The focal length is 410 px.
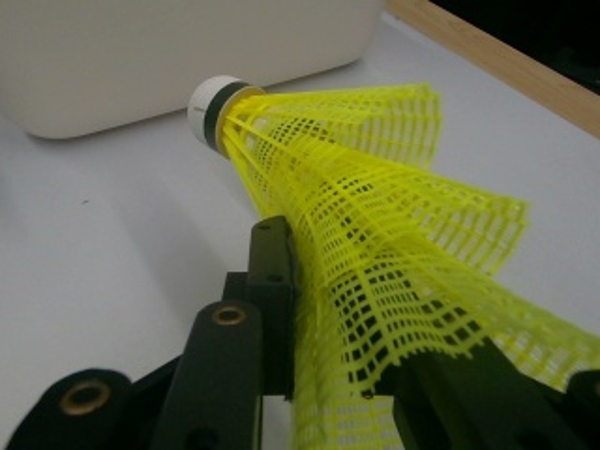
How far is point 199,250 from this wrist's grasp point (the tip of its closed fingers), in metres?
0.088

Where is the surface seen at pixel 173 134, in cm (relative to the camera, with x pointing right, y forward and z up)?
(-7.3, 23.2, 5.3)

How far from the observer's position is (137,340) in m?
0.156

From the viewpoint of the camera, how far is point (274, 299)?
2.97 inches

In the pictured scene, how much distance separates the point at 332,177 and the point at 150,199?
5.31 inches

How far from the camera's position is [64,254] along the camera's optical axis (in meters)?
0.176

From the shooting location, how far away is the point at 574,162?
259mm

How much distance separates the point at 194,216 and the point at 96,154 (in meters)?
0.070

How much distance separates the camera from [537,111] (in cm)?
28.8

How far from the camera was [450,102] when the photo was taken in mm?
284

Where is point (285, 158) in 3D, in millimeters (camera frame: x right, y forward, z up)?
(-4, 104, 17)

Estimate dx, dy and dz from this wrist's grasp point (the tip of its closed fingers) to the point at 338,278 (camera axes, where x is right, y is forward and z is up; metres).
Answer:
(0.005, -0.036, -0.003)

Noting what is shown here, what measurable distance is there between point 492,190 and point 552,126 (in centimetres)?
8.8

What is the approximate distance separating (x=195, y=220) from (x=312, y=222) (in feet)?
0.400

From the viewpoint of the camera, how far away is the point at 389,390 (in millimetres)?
67

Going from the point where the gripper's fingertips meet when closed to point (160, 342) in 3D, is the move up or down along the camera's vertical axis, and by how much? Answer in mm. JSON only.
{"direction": "down", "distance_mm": 40}

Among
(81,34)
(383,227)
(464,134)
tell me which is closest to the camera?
(383,227)

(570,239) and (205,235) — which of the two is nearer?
(205,235)

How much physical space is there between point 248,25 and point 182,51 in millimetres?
38

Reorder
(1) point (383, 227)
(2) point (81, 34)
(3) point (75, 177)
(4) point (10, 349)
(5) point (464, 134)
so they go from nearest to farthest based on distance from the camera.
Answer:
1. (1) point (383, 227)
2. (4) point (10, 349)
3. (2) point (81, 34)
4. (3) point (75, 177)
5. (5) point (464, 134)

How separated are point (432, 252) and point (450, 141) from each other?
0.658 ft

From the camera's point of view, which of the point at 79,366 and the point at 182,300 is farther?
the point at 182,300

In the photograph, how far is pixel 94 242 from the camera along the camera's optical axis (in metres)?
0.181

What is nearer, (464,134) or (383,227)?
(383,227)

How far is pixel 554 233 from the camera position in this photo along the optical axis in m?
0.219

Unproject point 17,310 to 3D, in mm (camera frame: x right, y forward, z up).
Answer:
(-114, 157, -34)

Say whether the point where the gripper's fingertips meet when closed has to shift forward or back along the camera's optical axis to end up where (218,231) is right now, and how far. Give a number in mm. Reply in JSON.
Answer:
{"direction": "forward", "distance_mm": 81}
